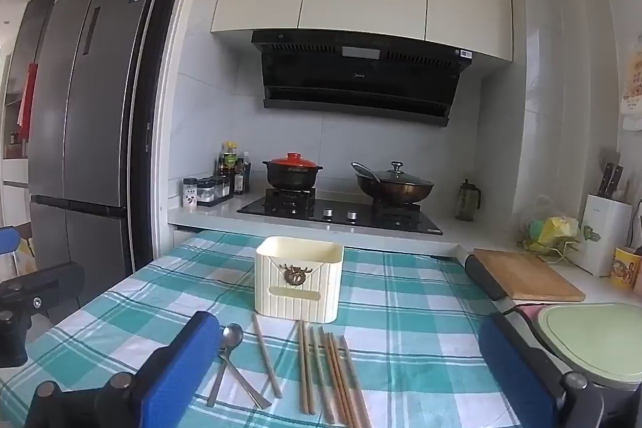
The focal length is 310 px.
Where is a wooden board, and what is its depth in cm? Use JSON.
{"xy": [522, 276], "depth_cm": 68.4}
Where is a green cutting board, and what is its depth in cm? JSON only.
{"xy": [602, 352], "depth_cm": 35.7}
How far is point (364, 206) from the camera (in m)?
1.429
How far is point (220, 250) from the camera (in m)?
0.866
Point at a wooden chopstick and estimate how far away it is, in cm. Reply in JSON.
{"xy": [358, 388], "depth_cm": 40.3}
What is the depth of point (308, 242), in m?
0.661
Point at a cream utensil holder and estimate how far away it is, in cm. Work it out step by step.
Location: (298, 273)
Endpoints: (255, 275), (339, 284)
Apparent span = √((339 - 255)² + (284 - 275)²) = 84 px
Physical span ≈ 15.7 cm
Depth = focal length · physical span / apparent span = 310 · 15.7 / 84 = 57.9 cm
